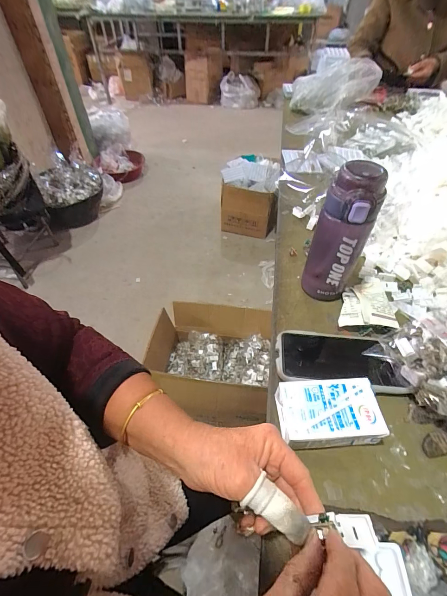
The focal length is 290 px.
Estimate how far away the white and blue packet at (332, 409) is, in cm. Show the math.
Endpoints: (277, 417), (380, 409)
True size ≈ 11.9 cm
Size in pixels = √((380 - 277)² + (417 - 409)²) = 103 px
Distance = focal length × true size / size in pixels = 290 × 11.9 / 103 = 33.5 cm
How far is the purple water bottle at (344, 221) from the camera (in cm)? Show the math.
Endpoints: (369, 161), (314, 299)
True size ≈ 21.4 cm
Size in pixels = √((369 - 314)² + (299 - 161)²) = 149 px
Distance = focal length × true size / size in pixels = 290 × 21.4 / 149 = 41.7 cm
